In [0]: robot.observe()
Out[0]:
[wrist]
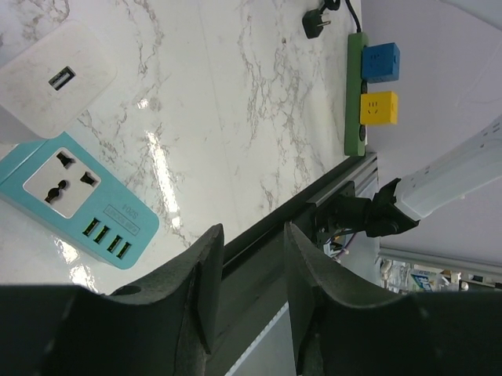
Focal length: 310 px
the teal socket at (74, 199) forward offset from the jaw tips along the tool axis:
4 centimetres
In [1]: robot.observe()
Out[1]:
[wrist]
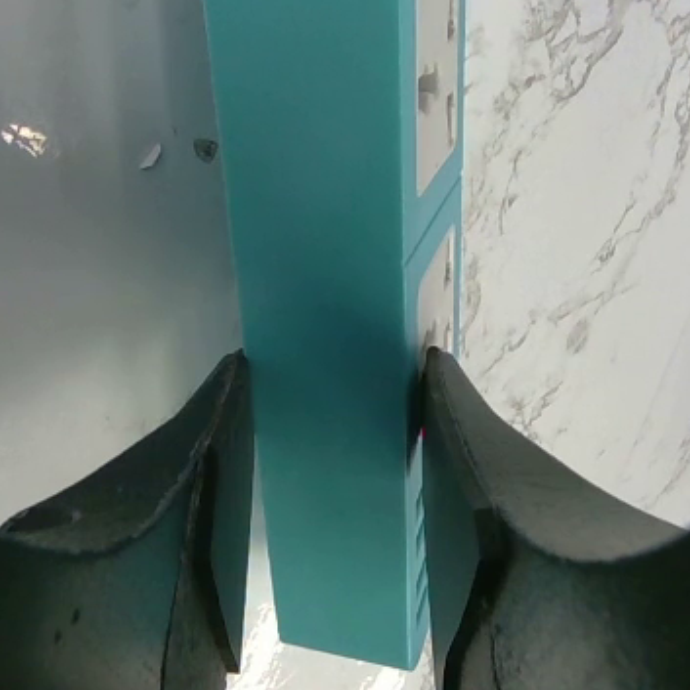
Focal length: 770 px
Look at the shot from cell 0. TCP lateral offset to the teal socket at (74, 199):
left by 11 centimetres
